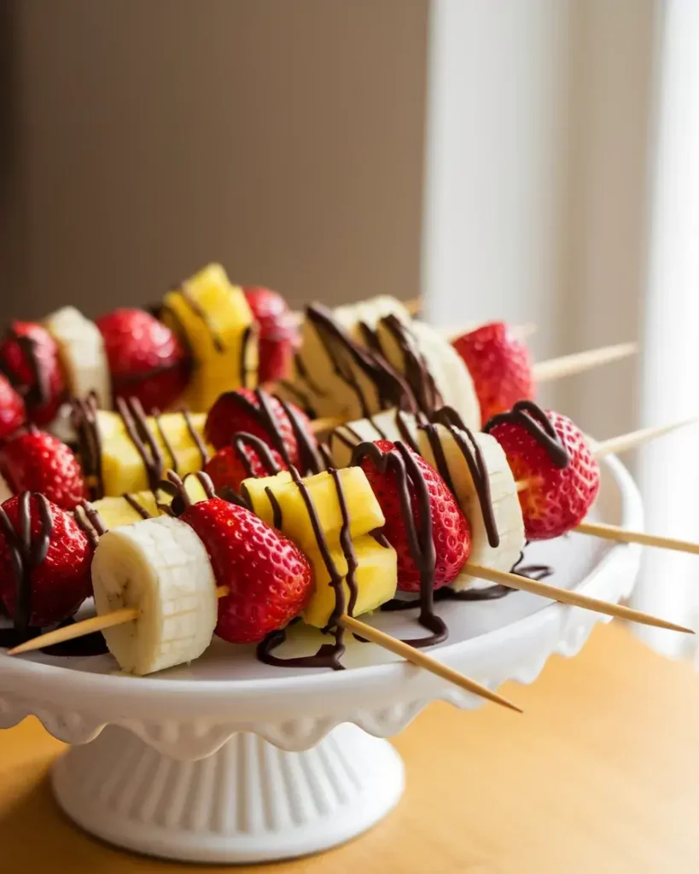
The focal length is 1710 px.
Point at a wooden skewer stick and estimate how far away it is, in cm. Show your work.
Pixel: (343, 620)
Edge pixels: (8, 652), (518, 707)
Apparent span = sqrt((518 - 8)**2 + (707 - 652)**2) = 513 px
True span ~ 10.0 cm
Distance = focal length * true span / apparent span = 1710 * 10.0 / 513 = 33.3 cm
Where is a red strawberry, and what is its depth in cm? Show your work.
Pixel: (250, 570)
Edge pixels: (213, 498), (282, 627)
Apparent span = sqrt((282 - 213)**2 + (627 - 498)**2) = 146 px
True span ~ 3.0 cm
Distance = focal length * true span / apparent span = 1710 * 3.0 / 146 = 35.1 cm
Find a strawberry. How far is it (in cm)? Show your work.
Pixel: (439, 515)
Edge pixels: (379, 439), (451, 581)
Apparent span = sqrt((451 - 379)**2 + (581 - 439)**2) = 159 px
True span ~ 3.4 cm
Distance = focal length * true span / apparent span = 1710 * 3.4 / 159 = 36.6 cm
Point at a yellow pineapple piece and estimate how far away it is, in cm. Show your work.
Pixel: (213, 334)
Edge pixels: (205, 267), (222, 392)
Apparent span = sqrt((222 - 205)**2 + (392 - 267)**2) = 126 px
True span ~ 3.8 cm
Distance = focal length * true span / apparent span = 1710 * 3.8 / 126 = 51.6 cm
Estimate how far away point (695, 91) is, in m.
0.530
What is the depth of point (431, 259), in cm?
64.3
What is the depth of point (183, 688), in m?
0.330
